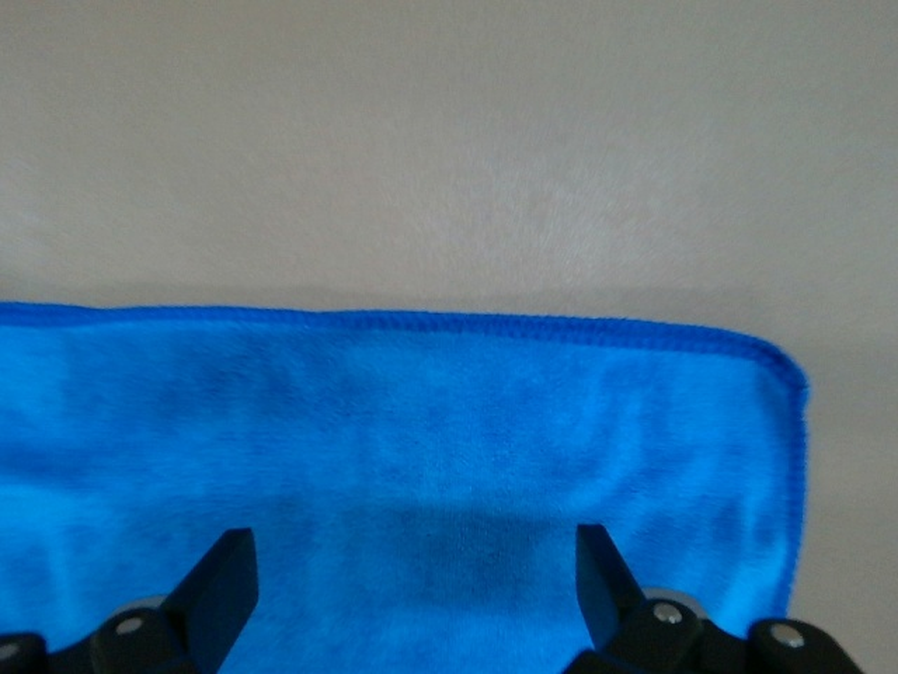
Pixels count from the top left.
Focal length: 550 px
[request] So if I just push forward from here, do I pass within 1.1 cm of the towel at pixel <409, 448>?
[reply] No.
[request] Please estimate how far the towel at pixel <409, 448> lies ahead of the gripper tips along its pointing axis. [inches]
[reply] Approx. 0.7 in.
